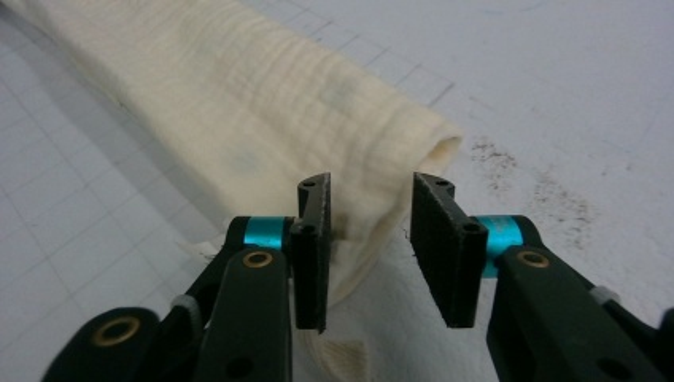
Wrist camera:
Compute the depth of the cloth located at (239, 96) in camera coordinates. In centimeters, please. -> 14.3cm
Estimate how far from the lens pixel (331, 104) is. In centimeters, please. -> 13.1cm
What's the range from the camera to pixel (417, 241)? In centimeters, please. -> 9.6cm
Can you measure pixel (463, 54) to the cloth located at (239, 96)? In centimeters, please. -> 11.1cm
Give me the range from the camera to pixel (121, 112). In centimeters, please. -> 15.8cm
